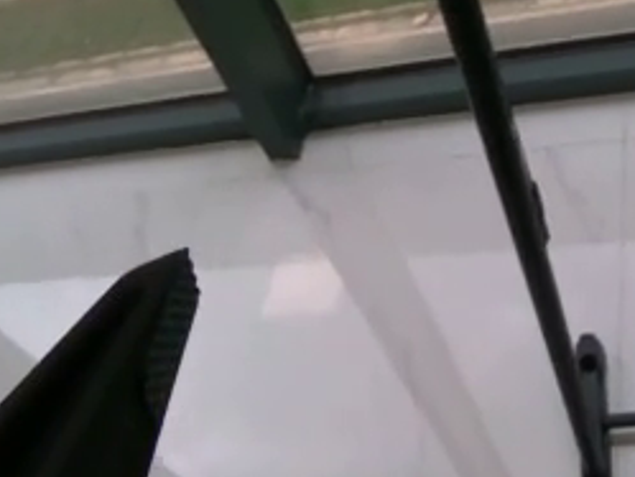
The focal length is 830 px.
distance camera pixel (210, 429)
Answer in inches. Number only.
52.6
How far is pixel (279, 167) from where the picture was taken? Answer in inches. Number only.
67.2
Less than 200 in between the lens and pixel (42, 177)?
Yes
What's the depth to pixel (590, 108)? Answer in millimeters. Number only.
1520
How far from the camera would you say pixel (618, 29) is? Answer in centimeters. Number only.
153.6
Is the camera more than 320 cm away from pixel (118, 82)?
No
